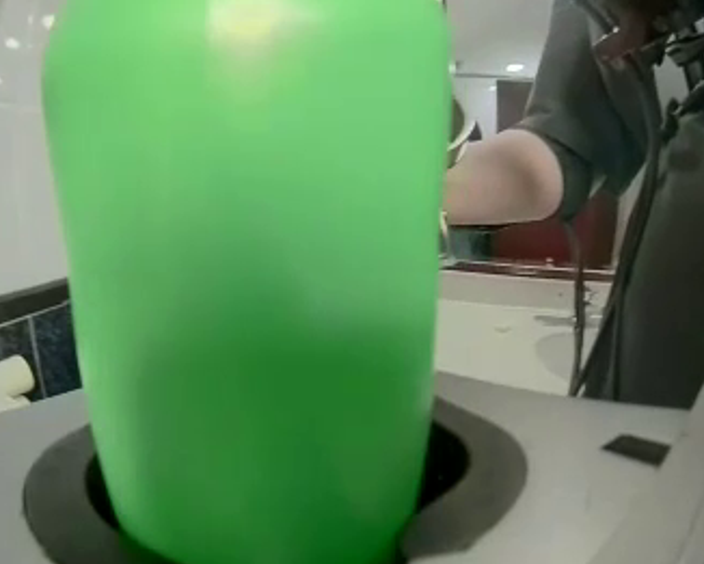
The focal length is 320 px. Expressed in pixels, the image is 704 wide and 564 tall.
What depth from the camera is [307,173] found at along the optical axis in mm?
44

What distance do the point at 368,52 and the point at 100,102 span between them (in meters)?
0.044

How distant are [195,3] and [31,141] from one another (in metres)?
0.790

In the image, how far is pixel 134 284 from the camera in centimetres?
4.4

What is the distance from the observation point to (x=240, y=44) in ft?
0.115

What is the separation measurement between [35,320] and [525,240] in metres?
1.553

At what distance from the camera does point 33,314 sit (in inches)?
21.07

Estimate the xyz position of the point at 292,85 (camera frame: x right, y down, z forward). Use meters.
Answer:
(-0.008, -0.028, 0.039)

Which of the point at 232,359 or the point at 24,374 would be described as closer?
the point at 232,359

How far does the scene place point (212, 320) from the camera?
47 mm

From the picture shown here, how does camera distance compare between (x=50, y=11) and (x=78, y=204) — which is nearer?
(x=78, y=204)

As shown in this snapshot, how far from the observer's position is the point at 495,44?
193.9 centimetres

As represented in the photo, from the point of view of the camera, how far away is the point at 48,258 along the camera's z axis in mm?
549

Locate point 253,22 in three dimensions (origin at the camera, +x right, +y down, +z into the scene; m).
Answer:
(-0.013, -0.036, 0.035)

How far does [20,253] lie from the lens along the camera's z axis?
475mm

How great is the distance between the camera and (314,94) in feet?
0.135

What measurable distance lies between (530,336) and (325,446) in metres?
0.967

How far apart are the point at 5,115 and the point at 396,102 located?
0.789 m

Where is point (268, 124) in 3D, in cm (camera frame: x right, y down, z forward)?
(-1.1, -2.2, 4.0)

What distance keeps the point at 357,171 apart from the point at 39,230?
0.828 meters

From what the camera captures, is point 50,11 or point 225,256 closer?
point 225,256
